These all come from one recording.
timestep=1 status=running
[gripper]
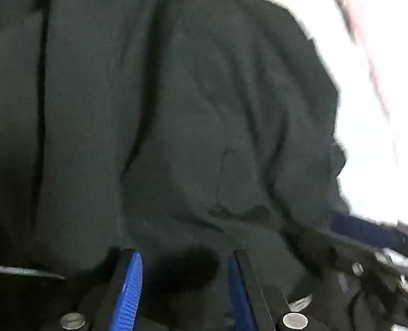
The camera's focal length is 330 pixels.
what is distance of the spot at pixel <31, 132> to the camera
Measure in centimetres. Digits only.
12.3
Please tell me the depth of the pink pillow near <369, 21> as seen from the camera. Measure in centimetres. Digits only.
66.5
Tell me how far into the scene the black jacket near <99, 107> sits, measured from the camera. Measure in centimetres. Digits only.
13.8
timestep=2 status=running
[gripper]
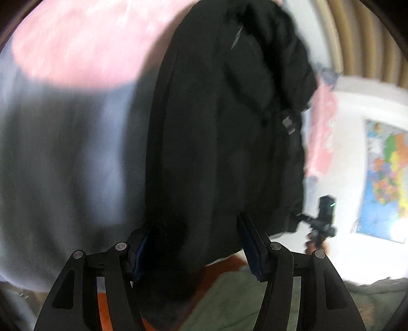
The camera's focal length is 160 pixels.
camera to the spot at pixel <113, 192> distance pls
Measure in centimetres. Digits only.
9.5
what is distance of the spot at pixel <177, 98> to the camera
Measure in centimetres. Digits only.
9.6
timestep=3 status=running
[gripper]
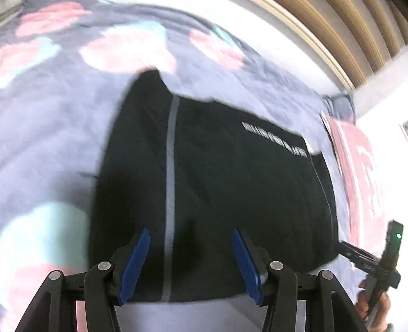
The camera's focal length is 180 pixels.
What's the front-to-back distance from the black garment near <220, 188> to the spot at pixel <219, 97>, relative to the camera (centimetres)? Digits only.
19.6
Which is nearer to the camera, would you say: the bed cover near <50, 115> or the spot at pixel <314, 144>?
bed cover near <50, 115>
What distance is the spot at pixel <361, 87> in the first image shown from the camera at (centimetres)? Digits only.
61.9
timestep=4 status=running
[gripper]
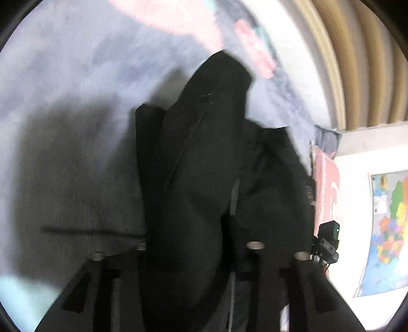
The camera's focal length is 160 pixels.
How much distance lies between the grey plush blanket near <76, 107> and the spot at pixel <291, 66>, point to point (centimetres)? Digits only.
76.5
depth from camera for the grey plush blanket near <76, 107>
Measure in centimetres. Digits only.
8.4
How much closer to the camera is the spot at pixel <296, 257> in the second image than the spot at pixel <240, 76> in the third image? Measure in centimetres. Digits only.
45.2
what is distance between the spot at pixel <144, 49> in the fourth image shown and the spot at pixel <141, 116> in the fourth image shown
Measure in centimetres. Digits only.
8.3
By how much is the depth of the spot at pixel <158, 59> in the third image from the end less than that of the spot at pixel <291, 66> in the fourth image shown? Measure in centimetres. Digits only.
42.4
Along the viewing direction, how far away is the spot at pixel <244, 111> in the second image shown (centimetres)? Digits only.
19.4
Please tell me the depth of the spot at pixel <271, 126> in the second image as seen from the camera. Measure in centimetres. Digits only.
25.8
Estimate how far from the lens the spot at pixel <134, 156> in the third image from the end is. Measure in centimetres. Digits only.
10.2
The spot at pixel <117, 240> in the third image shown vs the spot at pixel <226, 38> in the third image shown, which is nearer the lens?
spot at pixel <117, 240> in the third image shown
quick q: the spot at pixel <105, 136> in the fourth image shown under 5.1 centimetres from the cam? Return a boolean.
False
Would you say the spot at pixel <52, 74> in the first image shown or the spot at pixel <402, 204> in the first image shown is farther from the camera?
spot at pixel <402, 204> in the first image shown
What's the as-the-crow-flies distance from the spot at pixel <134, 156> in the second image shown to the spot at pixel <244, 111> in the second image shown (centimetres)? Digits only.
15.5
